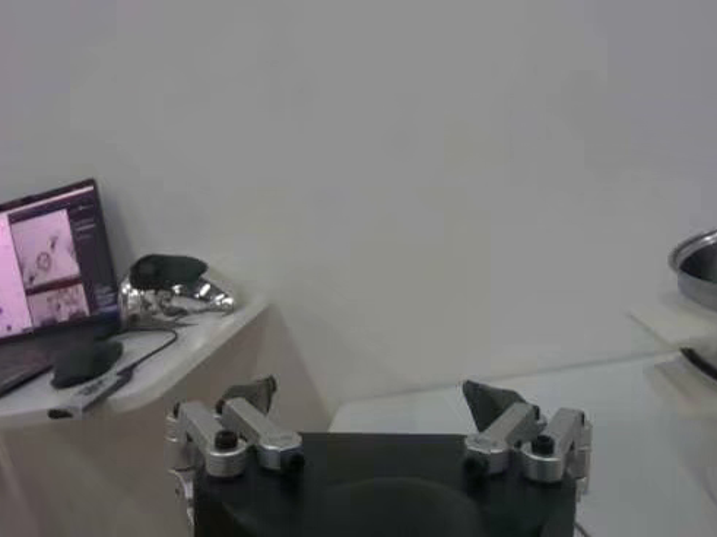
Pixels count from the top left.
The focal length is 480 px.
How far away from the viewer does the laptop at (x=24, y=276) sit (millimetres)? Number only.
892
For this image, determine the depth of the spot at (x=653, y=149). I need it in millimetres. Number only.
662
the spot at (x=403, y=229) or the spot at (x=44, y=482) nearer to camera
spot at (x=403, y=229)
